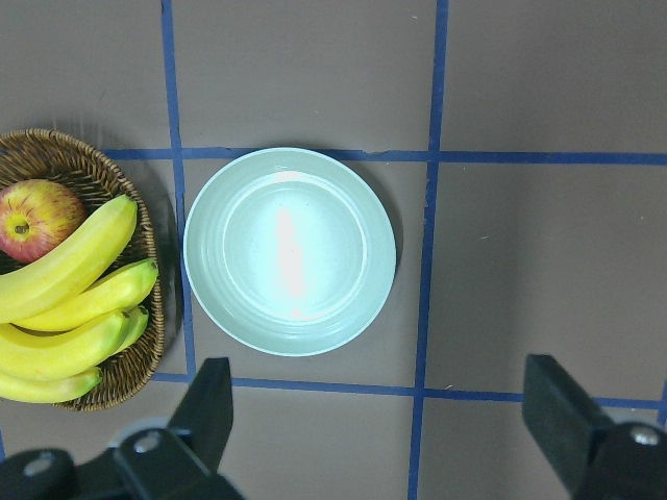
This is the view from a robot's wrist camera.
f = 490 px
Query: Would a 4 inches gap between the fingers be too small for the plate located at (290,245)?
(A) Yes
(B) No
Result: (A) Yes
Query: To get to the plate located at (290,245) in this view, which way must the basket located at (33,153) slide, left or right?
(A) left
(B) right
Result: (B) right
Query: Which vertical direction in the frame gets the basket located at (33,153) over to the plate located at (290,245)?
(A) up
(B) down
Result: (B) down
